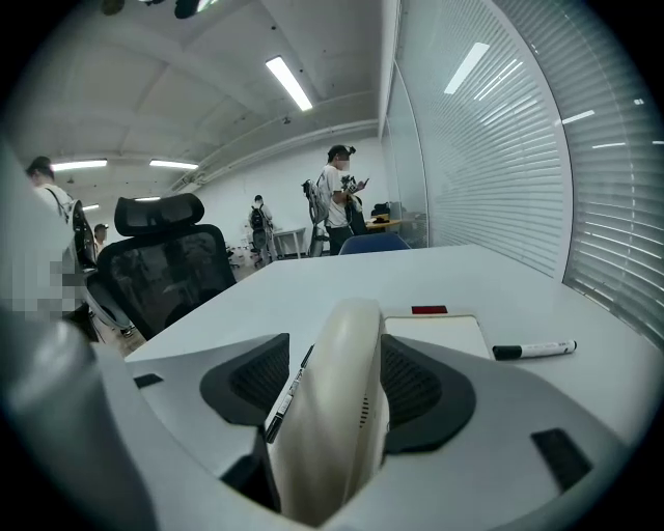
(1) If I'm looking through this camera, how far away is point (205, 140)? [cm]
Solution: ~291.4 cm.
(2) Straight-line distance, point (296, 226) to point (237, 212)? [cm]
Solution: ~210.2 cm.
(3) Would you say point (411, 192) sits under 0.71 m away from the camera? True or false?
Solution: False.
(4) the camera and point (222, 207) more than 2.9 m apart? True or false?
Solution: True.
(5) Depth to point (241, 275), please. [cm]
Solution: ~370.6 cm.
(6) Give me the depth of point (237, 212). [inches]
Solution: ~171.7 in.
